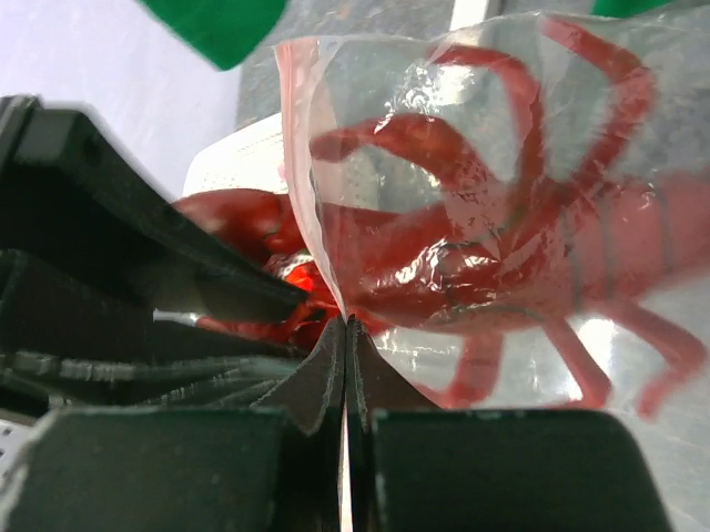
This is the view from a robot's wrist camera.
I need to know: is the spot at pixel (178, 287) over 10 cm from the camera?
Yes.
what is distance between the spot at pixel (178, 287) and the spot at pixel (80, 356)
Straight line: 5.5 cm.
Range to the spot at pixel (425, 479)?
I'd estimate 3.1 cm.
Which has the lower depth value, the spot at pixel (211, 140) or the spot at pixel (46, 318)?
The closer one is the spot at pixel (46, 318).
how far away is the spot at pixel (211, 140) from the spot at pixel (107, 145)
Approximately 69.2 cm.
